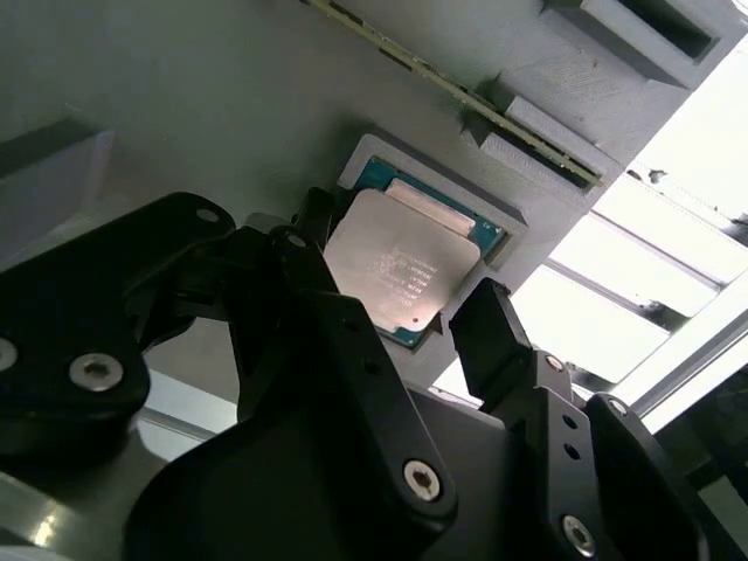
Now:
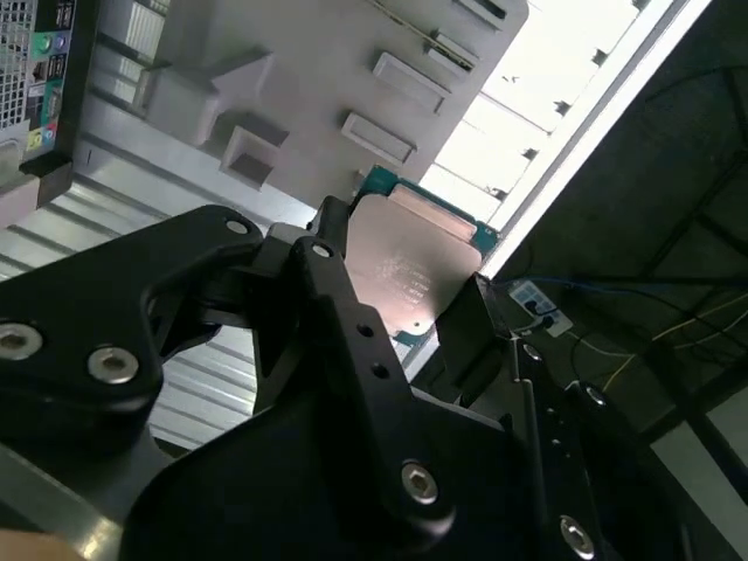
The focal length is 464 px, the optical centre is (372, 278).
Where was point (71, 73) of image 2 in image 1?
out of view
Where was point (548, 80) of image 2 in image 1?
[740, 183]
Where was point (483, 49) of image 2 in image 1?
[606, 123]
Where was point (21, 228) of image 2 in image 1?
out of view
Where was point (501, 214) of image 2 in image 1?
hidden
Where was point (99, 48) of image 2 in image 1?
out of view
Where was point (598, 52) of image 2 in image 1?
out of view
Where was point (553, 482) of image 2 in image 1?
on the gripper
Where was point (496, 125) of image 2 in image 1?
[608, 270]
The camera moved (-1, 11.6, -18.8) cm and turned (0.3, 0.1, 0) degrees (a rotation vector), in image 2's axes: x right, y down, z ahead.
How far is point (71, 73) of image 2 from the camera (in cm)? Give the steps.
In image 1: out of view, so can't triangulate
Depth by eye ~ 33.0 cm
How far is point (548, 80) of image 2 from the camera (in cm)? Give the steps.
In image 1: (740, 183)
Lens distortion: small
With the camera's turn undone = (740, 183) rotated by (-0.3, -0.1, 0) degrees = (738, 186)
Disparity in x = 738 - 548 = 190 px
Pixels from centre = 738 - 372 = 366 px
Depth = (focal length * move right - pixels from centre * move ahead) / disparity = (464 * (-1) - 366 * (-18.8)) / 190 = (-464 - (-6880.8)) / 190 = 6416.8 / 190 = 33.8 cm
